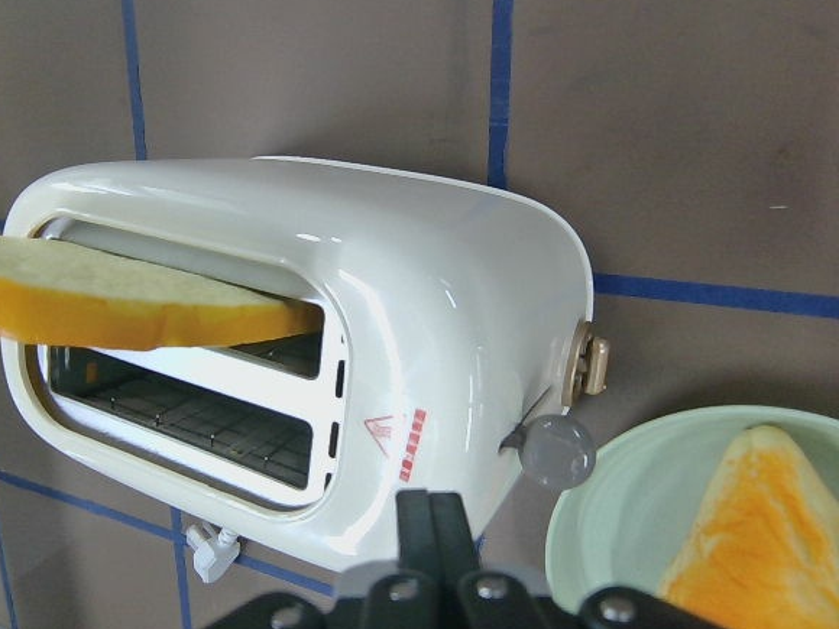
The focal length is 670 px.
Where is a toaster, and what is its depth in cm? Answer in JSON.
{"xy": [449, 287], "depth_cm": 20.3}
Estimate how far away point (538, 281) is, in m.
0.256
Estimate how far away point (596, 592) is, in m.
0.111
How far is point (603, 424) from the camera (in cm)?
35.1
